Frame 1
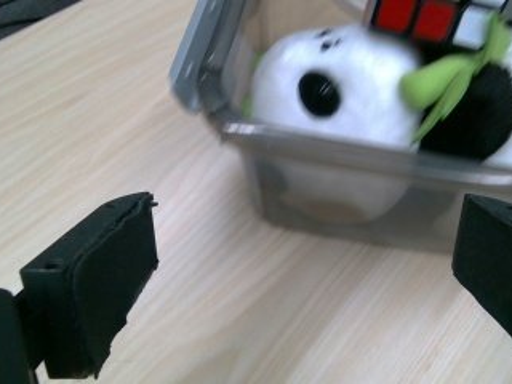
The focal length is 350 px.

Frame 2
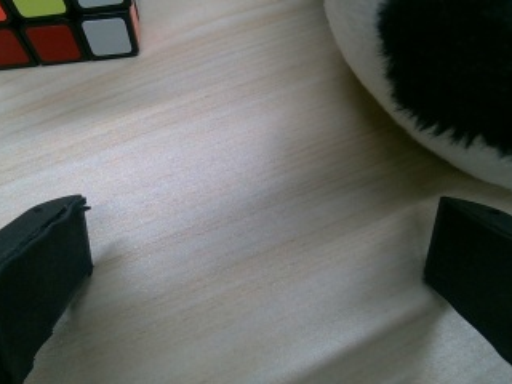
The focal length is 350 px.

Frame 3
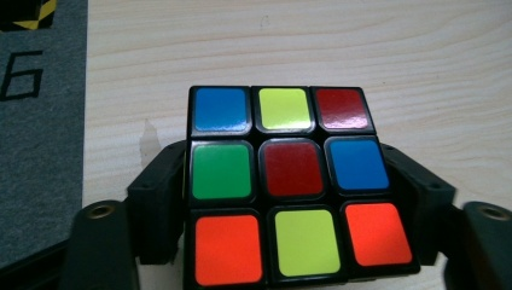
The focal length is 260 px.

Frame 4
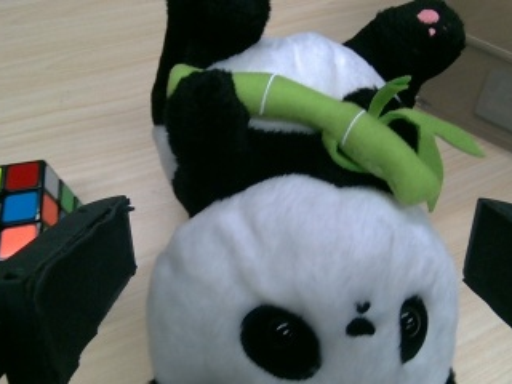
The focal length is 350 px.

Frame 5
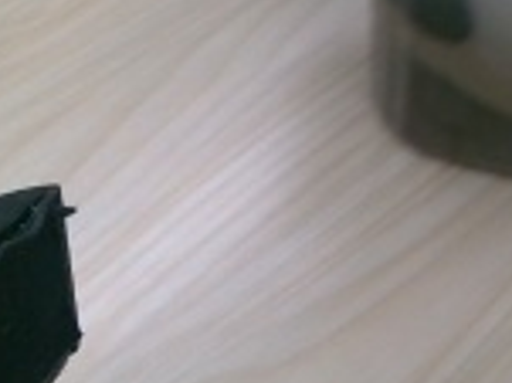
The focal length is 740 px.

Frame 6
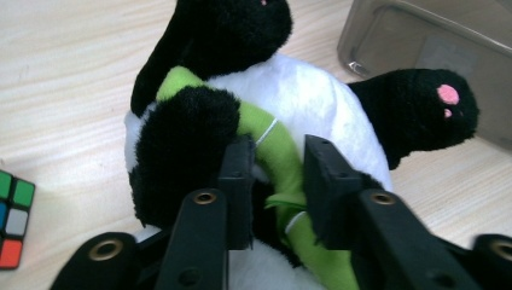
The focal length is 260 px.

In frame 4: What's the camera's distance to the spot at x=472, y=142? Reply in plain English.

Roughly 13.2cm from the viewpoint.

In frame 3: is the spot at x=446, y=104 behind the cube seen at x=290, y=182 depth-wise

Yes.

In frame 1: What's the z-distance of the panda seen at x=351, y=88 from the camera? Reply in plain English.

It's roughly 17.2cm from the lens.

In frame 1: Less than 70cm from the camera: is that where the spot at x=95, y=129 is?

Yes.

